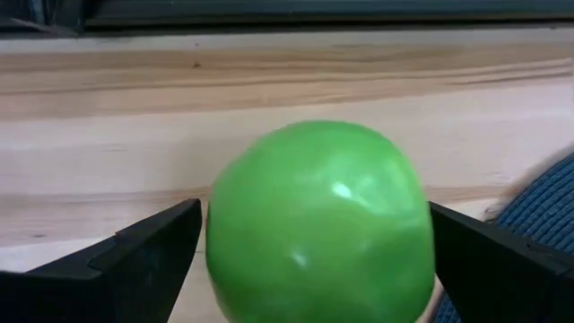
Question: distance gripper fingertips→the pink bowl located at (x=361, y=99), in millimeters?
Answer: No pink bowl in this image.

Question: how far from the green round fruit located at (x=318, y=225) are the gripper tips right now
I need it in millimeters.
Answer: 35

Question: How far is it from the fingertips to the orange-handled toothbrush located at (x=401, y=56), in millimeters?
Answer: No orange-handled toothbrush visible.

